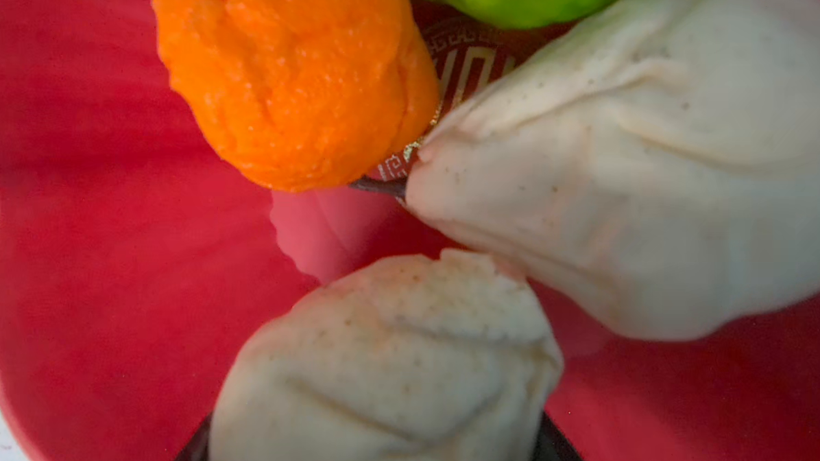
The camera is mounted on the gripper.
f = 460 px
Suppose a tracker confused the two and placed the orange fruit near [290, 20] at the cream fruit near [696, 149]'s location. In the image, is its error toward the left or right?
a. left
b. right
b. right
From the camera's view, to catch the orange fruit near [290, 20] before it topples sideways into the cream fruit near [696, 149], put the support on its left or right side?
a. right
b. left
a. right
